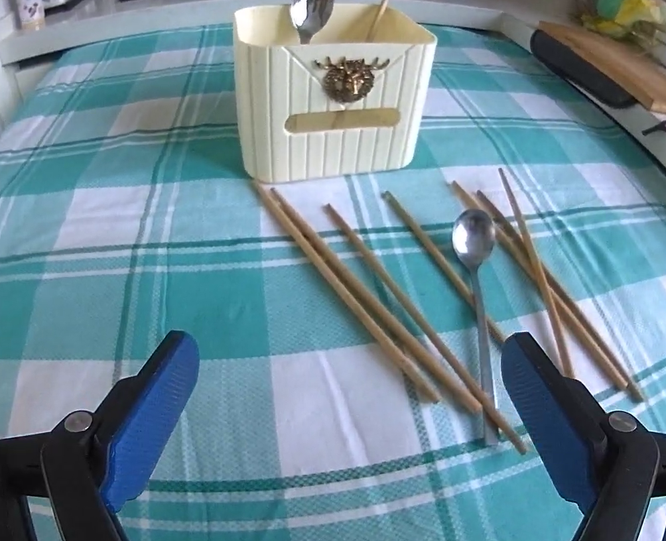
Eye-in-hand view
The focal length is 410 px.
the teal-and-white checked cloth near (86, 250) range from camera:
282 millimetres
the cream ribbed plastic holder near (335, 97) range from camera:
291 millimetres
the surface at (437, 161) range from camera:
384 millimetres
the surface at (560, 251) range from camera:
314 millimetres
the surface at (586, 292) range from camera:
287 millimetres
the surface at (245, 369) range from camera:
237 millimetres
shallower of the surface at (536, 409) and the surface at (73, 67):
The surface at (536, 409)
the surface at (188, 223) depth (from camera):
309 millimetres
